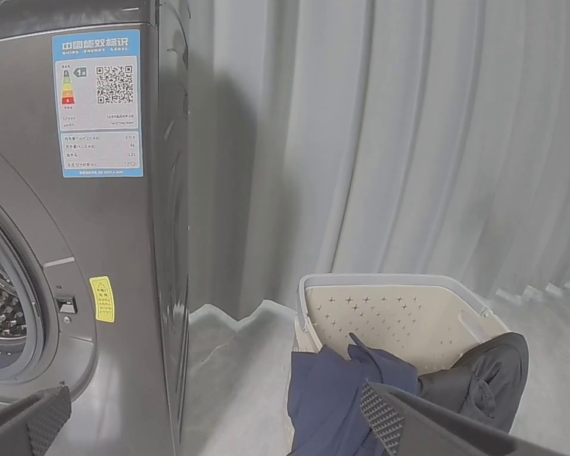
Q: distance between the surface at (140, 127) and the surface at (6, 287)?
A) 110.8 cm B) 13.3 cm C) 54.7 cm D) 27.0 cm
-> C
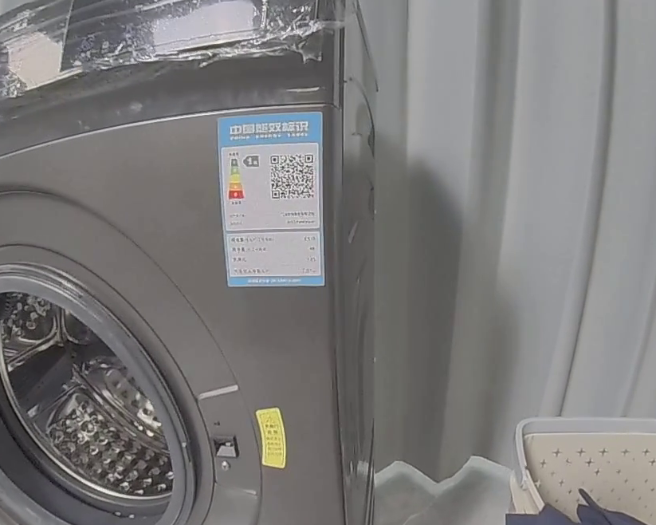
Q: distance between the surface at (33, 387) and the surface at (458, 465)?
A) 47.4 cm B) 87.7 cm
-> B
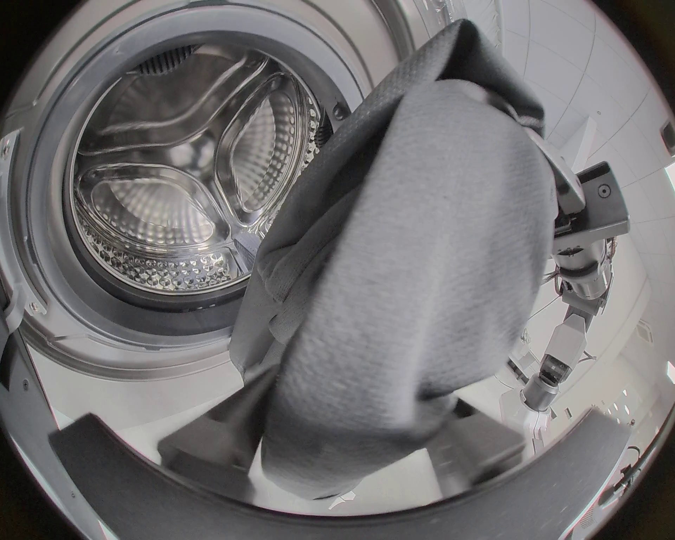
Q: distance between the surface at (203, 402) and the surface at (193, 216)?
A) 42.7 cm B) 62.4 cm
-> A
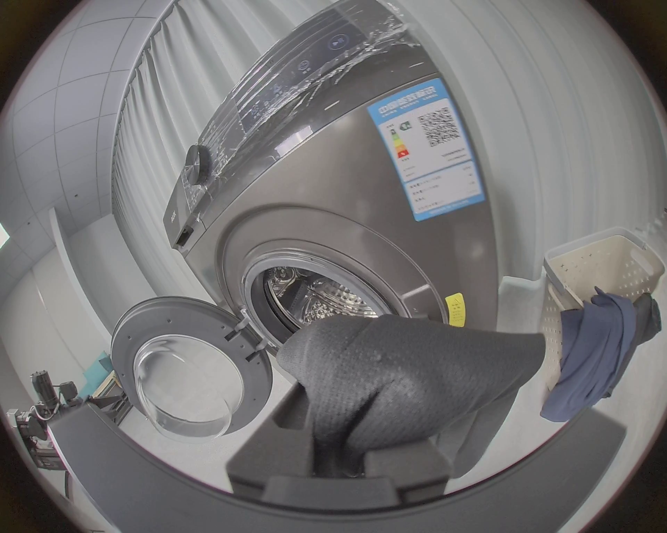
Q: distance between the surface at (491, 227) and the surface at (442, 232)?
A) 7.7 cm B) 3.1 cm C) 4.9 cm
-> C
